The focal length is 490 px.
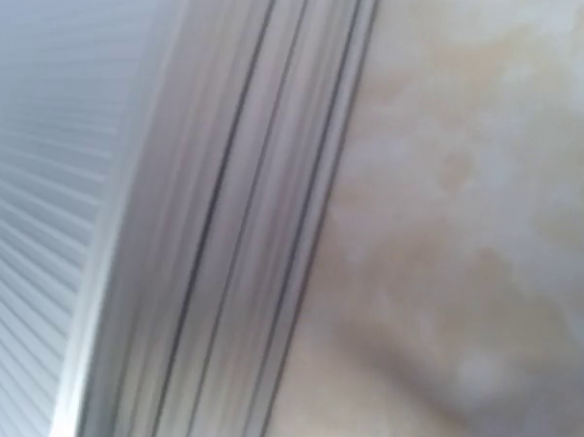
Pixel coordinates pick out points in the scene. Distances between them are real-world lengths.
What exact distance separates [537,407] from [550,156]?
0.186ft

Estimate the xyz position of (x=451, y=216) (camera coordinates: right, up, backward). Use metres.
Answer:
(0.039, 0.001, -0.117)

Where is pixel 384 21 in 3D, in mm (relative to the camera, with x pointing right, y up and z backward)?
(27, 57, -136)

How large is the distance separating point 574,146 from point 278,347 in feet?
0.303

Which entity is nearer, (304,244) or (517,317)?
(517,317)

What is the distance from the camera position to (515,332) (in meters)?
0.104

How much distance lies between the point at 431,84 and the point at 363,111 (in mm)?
21

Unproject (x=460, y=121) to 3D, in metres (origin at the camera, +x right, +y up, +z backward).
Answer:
(0.042, 0.024, -0.119)

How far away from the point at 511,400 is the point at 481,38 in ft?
0.292

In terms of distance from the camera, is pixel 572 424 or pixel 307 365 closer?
pixel 572 424

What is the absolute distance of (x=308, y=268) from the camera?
13.9 centimetres

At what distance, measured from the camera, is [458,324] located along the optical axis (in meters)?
0.112

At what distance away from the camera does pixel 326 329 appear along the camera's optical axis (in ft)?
0.435

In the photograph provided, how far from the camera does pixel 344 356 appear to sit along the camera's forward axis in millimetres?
128

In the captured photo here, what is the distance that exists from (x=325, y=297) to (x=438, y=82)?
0.066 meters

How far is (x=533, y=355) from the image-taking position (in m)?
0.100

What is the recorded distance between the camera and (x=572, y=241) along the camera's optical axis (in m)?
0.099

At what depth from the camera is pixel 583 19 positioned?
10.3 centimetres

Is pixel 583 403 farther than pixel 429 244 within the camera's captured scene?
No

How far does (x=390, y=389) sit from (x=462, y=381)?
19 mm

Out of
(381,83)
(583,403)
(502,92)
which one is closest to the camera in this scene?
(583,403)

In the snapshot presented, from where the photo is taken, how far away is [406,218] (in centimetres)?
12.4

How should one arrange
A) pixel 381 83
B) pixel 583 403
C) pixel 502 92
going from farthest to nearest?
pixel 381 83 > pixel 502 92 > pixel 583 403
